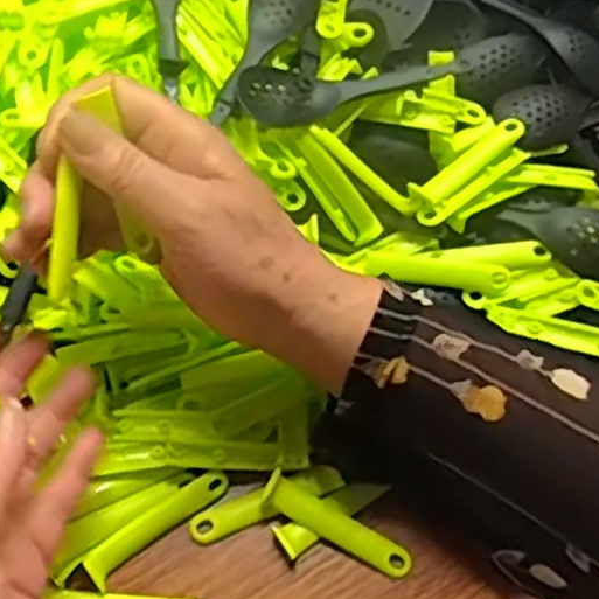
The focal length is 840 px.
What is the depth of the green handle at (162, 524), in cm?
39.8
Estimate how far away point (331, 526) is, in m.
0.39
